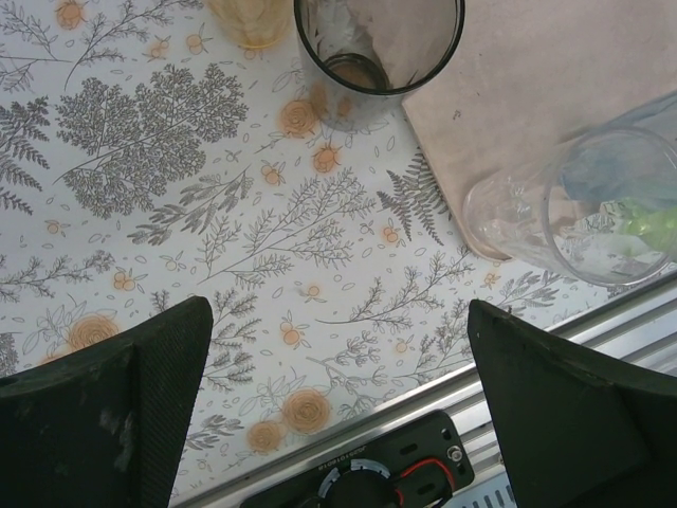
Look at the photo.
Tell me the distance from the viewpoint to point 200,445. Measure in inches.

13.6 inches

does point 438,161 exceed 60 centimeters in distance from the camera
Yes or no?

no

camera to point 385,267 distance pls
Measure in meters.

0.347 meters

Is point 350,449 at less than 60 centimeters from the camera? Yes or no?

yes

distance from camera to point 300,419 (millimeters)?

351 millimeters

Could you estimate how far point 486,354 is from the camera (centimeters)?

13.0 centimeters

